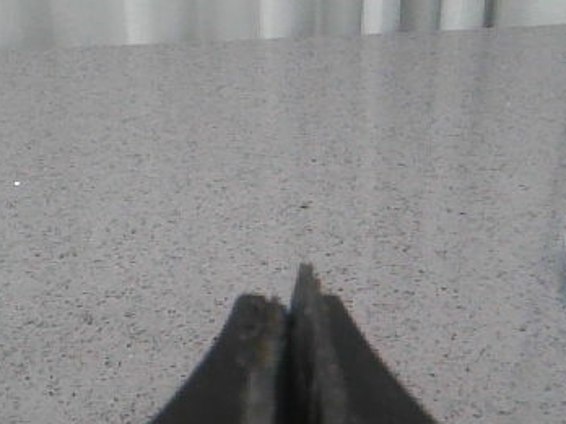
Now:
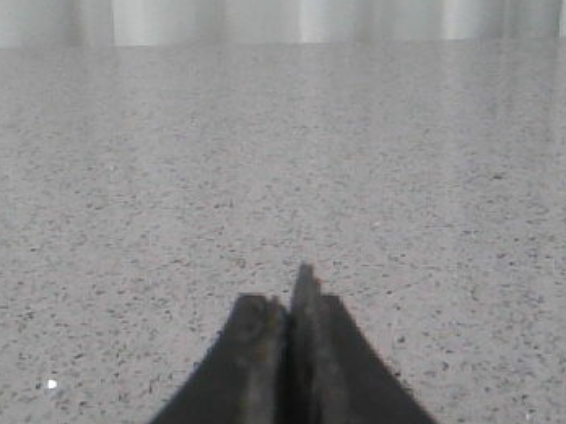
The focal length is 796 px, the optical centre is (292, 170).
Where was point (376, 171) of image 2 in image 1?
[203, 205]
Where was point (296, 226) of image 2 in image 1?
[135, 274]
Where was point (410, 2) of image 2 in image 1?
[230, 3]
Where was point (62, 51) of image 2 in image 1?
out of view
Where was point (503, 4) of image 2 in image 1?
[313, 3]
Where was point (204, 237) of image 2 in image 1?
[53, 293]
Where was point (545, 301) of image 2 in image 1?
hidden
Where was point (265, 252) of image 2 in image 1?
[109, 305]
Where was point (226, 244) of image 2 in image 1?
[74, 299]
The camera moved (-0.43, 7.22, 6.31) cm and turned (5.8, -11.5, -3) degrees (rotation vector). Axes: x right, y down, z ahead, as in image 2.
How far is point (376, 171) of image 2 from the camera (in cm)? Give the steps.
Match in image 1: (203, 205)
Lens distortion: small
With the camera's turn undone = (203, 205) rotated by (-5.8, 11.5, 3) degrees = (359, 286)
Disparity in y = 286 - 171 = 115 px
Pixels from centre = 286 - 170 = 116 px
Depth = (focal length * move down - pixels from centre * move ahead) / disparity = (796 * 7.22 - 116 * 6.31) / 115 = (5747.12 - 731.96) / 115 = 5015.16 / 115 = 43.6 cm
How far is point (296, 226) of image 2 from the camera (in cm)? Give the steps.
Match in image 1: (135, 274)
Lens distortion: small
With the camera's turn undone = (135, 274) rotated by (-5.8, 11.5, 3) degrees = (288, 350)
Disparity in y = 350 - 226 = 124 px
Pixels from centre = 350 - 170 = 180 px
Depth = (focal length * move down - pixels from centre * move ahead) / disparity = (796 * 7.22 - 180 * 6.31) / 124 = (5747.12 - 1135.8) / 124 = 4611.32 / 124 = 37.2 cm
